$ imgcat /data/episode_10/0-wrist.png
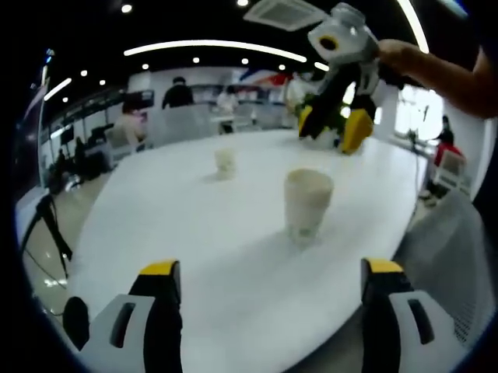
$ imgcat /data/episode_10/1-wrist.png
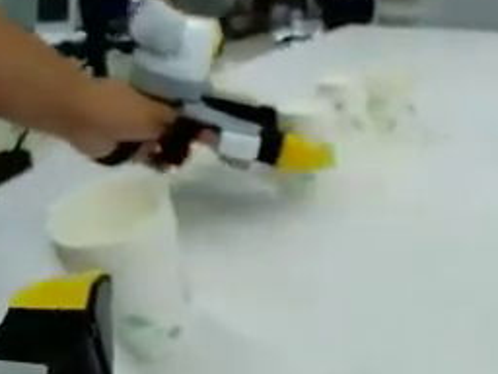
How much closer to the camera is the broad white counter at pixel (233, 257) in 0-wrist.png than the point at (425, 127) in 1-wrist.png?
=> 0.23 meters
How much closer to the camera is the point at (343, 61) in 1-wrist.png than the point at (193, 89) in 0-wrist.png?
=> 3.11 meters
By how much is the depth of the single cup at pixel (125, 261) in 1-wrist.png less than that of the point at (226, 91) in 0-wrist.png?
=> 4.24 meters
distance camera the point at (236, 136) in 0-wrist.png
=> roughly 1.11 meters
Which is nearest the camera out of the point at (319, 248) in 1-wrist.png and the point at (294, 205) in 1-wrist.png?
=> the point at (319, 248) in 1-wrist.png
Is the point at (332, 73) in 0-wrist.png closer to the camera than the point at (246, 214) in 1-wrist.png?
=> yes
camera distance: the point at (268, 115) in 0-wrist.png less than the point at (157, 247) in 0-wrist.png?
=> no
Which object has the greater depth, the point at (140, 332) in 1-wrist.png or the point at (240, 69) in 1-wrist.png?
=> the point at (240, 69) in 1-wrist.png
